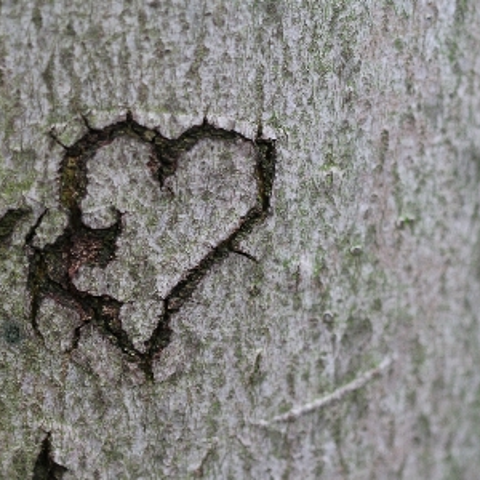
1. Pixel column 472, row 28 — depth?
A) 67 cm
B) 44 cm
B)
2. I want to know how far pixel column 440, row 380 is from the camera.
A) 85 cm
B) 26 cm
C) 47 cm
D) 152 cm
C)
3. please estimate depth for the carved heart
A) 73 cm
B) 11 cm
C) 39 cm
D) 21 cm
C)
